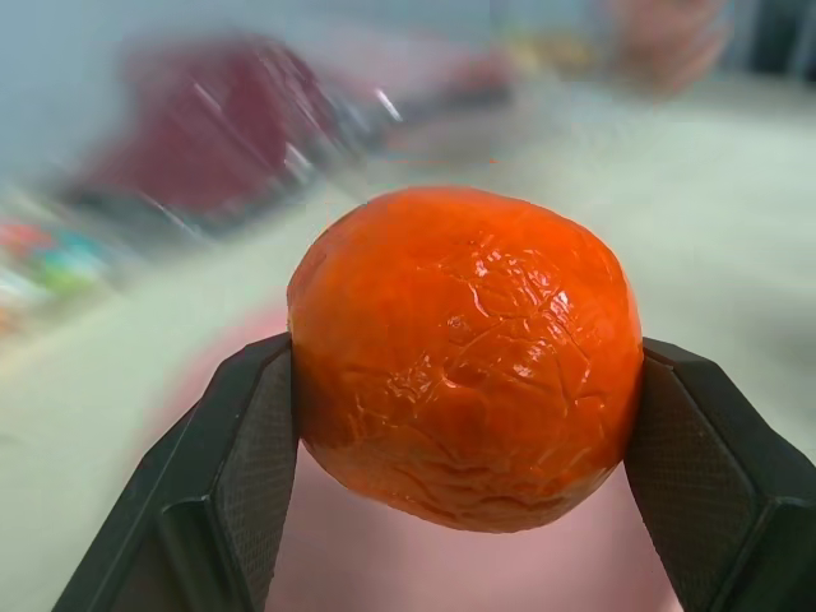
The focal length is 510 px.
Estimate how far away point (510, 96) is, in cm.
48.7
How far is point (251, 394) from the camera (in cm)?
7.3
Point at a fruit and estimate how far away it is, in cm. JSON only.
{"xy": [466, 325], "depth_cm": 7.4}
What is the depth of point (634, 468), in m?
0.09
